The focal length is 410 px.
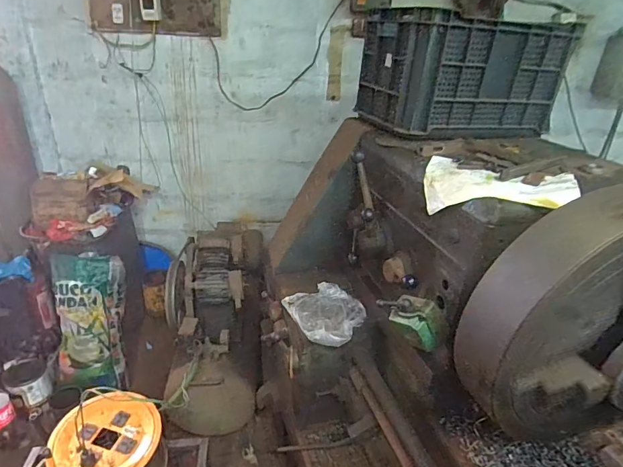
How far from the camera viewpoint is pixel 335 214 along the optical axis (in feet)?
4.18

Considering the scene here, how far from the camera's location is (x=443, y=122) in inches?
42.62

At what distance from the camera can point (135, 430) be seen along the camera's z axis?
111.5 centimetres

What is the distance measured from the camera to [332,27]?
184.3 centimetres

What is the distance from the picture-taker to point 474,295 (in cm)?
71.9

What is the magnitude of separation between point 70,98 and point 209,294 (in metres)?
1.25

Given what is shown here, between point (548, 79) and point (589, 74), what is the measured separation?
3.721 ft

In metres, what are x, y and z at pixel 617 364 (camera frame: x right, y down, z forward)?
(0.487, 0.210, 0.681)

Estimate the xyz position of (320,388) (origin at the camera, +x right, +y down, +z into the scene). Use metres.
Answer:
(0.024, 0.453, 1.212)

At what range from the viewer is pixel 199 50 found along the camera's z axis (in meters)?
1.85

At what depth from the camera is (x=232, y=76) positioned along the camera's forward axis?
1909 mm

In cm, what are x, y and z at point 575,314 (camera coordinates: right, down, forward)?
(40.4, 12.4, 65.3)

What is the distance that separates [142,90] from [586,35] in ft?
6.62

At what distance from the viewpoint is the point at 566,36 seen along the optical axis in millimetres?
1061

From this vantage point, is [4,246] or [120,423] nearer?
[120,423]

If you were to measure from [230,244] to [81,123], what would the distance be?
1.04 m

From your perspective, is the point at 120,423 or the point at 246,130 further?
the point at 246,130

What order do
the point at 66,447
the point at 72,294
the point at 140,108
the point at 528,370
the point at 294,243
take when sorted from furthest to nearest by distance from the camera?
the point at 140,108 → the point at 72,294 → the point at 294,243 → the point at 66,447 → the point at 528,370

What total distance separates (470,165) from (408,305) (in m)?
0.36

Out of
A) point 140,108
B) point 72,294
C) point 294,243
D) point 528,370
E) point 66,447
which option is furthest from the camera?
point 140,108

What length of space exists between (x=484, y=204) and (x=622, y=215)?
232 mm

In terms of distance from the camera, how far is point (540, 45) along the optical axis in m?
1.06

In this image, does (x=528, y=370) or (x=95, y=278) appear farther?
(x=95, y=278)
